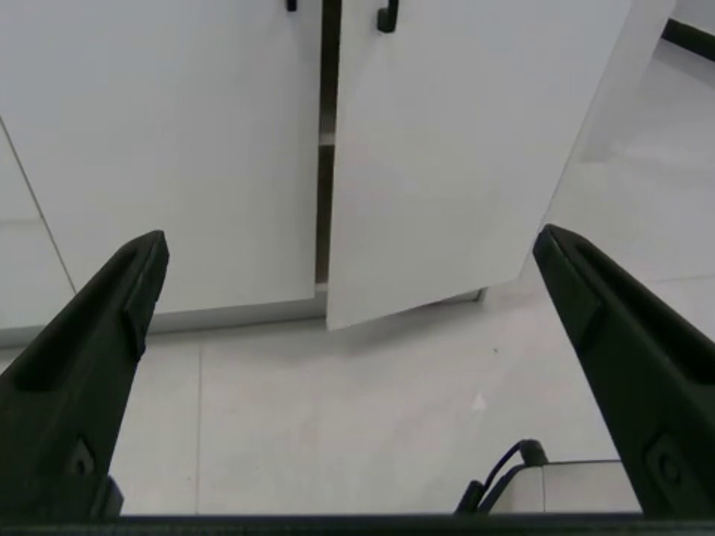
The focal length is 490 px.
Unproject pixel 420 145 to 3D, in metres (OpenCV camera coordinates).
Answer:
(0.088, -0.173, 0.700)

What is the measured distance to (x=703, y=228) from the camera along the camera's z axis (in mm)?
1314

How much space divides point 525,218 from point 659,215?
2.373 feet

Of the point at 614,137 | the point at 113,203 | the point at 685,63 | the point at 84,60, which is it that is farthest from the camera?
the point at 685,63

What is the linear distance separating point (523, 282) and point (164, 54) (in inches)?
32.78

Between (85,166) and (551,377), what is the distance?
83.8 cm

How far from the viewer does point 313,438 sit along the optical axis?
776 millimetres

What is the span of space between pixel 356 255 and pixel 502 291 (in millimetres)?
402

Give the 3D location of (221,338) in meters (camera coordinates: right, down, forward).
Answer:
(-0.258, 0.134, 0.902)

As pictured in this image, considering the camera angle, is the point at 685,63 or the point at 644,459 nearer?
the point at 644,459

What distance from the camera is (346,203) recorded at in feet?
2.42

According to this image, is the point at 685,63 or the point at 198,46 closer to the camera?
the point at 198,46

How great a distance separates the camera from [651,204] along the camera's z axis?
137.1cm

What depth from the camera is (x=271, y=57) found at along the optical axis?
0.59 meters

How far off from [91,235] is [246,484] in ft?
1.42

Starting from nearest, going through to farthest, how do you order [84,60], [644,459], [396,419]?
[644,459] → [84,60] → [396,419]

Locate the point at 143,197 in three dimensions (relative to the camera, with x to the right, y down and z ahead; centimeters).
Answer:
(-30.0, -9.9, 66.3)

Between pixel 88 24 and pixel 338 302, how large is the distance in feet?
1.80

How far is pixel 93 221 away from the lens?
2.190 feet

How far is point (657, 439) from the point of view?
88mm

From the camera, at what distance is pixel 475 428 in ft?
2.69

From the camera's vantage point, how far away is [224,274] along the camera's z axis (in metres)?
0.78

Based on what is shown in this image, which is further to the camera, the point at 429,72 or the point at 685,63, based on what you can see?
the point at 685,63
